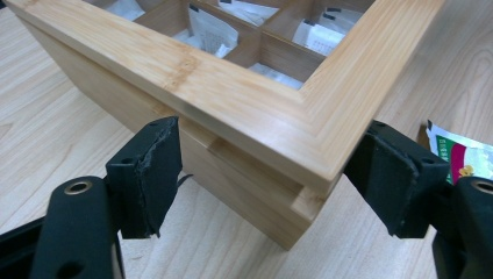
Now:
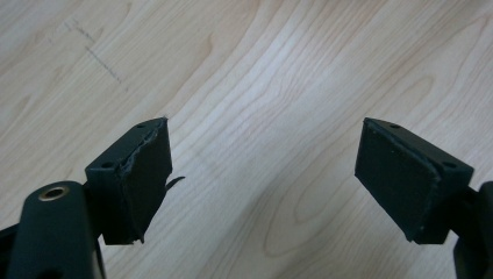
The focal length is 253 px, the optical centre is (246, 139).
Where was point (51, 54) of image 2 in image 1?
out of view
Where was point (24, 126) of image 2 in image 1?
out of view
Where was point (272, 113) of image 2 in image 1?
out of view
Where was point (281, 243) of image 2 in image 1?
out of view
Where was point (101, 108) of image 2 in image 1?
out of view
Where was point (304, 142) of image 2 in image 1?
out of view
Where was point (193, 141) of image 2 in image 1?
out of view
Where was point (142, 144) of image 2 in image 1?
on the gripper
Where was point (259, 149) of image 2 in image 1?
out of view
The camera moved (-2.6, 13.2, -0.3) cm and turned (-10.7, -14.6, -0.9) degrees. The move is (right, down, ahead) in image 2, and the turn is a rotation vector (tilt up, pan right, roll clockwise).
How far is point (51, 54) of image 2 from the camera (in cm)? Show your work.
Match in image 1: out of view, so can't triangulate
Depth by eye ≈ 22.3 cm
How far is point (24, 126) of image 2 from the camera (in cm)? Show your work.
Match in image 1: out of view, so can't triangulate
Depth by eye ≈ 19.7 cm
